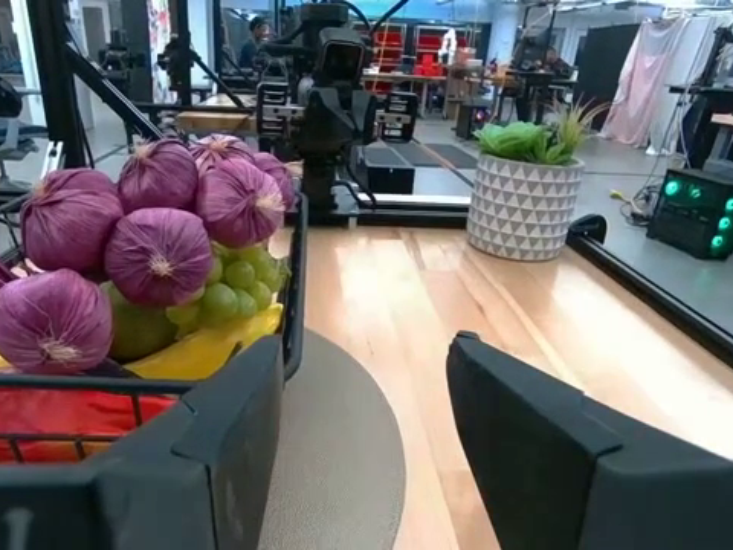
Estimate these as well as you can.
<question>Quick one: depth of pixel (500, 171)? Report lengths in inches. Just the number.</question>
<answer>25.1</answer>
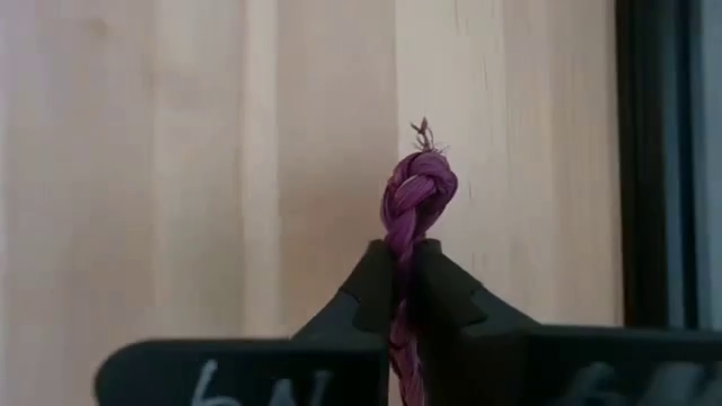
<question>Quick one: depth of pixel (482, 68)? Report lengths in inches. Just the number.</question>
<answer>5.6</answer>
